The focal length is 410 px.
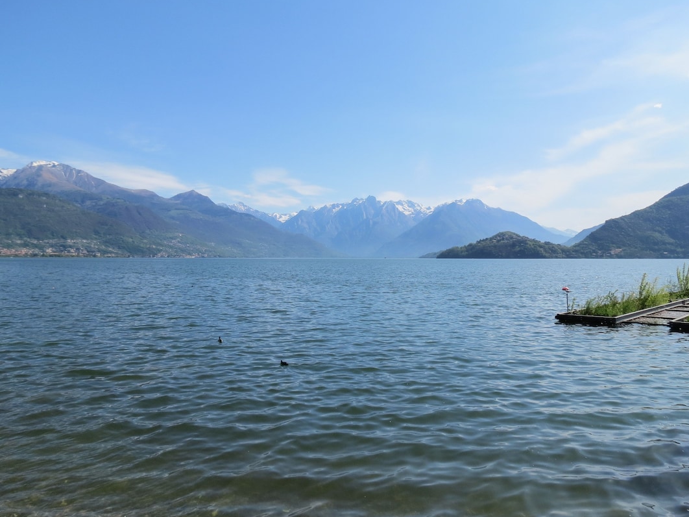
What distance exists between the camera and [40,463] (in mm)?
10380

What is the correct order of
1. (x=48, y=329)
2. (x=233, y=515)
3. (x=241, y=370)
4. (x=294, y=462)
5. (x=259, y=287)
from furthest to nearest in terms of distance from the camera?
(x=259, y=287) > (x=48, y=329) > (x=241, y=370) > (x=294, y=462) > (x=233, y=515)

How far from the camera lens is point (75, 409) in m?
14.1

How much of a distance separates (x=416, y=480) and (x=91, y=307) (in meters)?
42.2

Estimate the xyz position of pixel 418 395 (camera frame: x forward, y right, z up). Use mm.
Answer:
(15087, 2763, -5098)

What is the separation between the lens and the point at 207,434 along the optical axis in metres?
12.0

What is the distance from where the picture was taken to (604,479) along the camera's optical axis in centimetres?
882

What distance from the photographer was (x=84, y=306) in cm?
4276

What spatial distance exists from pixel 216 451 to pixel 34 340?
21.3m

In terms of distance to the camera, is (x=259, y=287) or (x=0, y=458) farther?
(x=259, y=287)

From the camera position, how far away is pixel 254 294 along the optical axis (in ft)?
194

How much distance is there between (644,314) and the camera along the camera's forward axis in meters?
32.5

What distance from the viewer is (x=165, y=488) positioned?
29.8ft

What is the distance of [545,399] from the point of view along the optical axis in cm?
1417

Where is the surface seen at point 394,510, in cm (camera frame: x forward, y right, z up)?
(808, 99, -503)

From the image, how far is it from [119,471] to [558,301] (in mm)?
49991

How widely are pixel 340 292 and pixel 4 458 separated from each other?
5264cm

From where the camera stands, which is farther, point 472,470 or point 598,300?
point 598,300

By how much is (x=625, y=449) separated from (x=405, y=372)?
9.26 metres

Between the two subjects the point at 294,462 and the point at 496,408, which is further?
the point at 496,408

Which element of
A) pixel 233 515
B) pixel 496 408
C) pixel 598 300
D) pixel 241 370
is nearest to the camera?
pixel 233 515

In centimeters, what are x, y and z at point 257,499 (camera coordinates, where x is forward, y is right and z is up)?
(862, -182, -508)

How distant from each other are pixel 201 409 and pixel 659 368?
19.6 m
